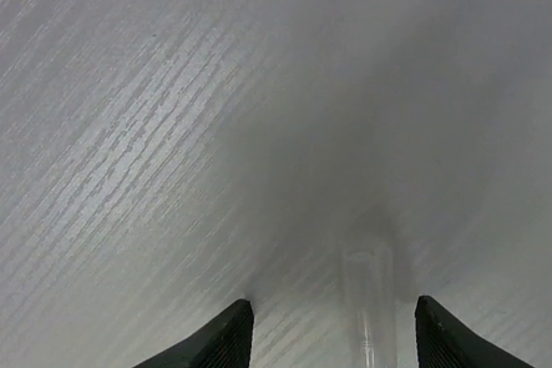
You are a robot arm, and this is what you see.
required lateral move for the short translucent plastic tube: right
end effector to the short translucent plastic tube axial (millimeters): 5
